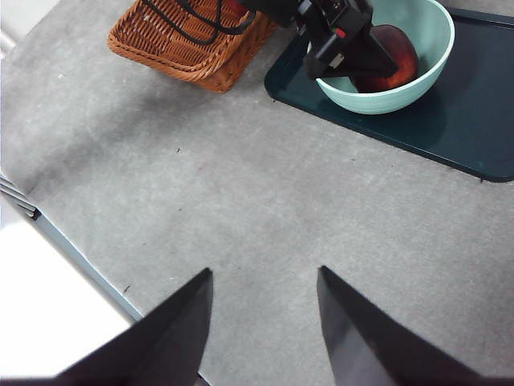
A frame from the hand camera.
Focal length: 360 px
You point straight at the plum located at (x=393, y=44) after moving 10.7 centimetres right and 7.7 centimetres up.
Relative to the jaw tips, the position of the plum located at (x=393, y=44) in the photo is higher.
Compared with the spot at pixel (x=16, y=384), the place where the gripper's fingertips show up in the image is higher.
